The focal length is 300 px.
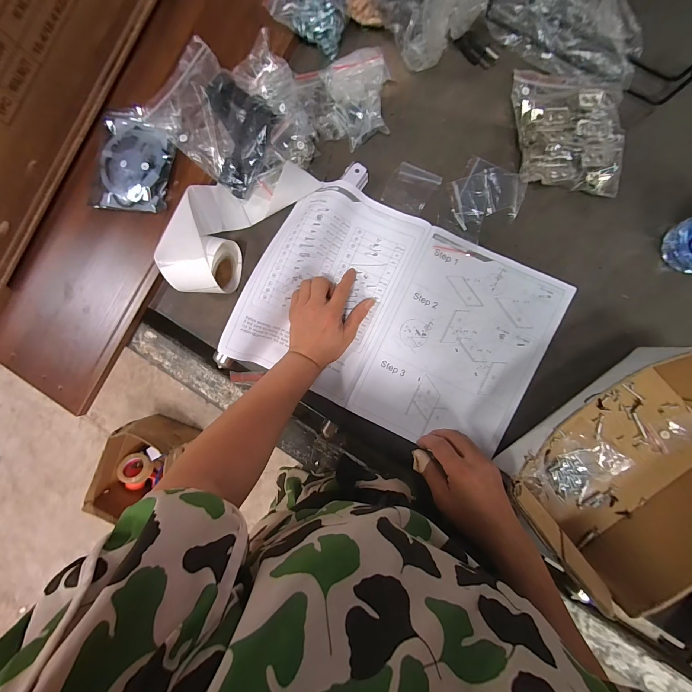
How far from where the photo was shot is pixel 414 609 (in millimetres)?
169

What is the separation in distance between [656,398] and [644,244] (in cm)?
20.4

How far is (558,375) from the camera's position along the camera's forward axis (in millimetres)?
398

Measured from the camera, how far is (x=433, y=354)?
41.5 cm

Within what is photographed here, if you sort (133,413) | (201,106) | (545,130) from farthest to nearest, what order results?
(133,413) → (201,106) → (545,130)

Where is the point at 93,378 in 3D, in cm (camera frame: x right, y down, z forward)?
(-37.7, 4.9, 44.4)

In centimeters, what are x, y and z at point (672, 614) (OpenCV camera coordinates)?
(42.1, 34.6, 38.4)

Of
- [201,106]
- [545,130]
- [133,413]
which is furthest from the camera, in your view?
[133,413]

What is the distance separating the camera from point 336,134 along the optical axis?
0.431m

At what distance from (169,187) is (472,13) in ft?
1.508

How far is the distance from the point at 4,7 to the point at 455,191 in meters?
0.647

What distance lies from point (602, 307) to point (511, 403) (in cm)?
17.4

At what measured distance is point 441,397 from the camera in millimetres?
413

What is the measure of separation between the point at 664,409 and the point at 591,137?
0.358m

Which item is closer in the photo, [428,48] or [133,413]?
[428,48]

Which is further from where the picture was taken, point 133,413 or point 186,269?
point 133,413

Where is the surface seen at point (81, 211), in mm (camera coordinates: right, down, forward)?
(-403, -205, 453)

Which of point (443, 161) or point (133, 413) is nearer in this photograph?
point (443, 161)

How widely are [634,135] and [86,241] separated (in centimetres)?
80.0

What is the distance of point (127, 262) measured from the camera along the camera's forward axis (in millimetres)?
445

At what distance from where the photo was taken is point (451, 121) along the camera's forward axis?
1.383 feet

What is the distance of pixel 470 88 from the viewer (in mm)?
419

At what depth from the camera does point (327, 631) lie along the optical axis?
147 millimetres
